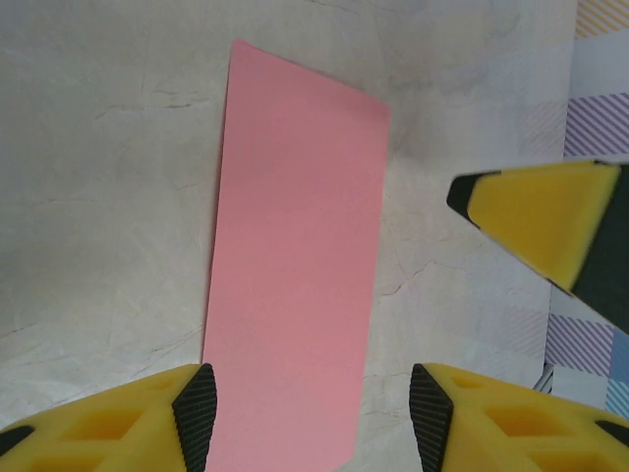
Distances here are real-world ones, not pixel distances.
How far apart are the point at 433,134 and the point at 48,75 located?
0.738 feet

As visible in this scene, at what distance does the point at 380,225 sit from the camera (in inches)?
8.96

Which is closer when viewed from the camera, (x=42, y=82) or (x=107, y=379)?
(x=42, y=82)

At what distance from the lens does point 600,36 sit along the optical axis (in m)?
0.574

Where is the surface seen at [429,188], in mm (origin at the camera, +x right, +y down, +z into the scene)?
(84, -34, 266)

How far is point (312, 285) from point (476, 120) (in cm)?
21.8

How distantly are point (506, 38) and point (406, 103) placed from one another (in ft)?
0.628

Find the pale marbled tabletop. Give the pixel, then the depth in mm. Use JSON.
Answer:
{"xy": [99, 197], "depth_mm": 116}

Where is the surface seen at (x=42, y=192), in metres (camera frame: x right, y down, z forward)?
(-0.073, -0.012, 0.105)

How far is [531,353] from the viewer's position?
53.3 centimetres

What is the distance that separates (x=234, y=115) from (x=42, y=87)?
0.204 ft

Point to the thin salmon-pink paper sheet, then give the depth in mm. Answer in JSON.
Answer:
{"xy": [296, 266], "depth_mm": 180}

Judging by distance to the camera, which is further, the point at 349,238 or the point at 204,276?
the point at 349,238

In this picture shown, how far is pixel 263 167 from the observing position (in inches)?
6.31

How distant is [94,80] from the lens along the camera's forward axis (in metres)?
0.111

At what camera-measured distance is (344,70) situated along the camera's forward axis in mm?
190

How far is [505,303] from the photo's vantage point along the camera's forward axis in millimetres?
422

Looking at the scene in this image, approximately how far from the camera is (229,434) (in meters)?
0.161

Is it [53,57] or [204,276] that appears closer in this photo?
[53,57]
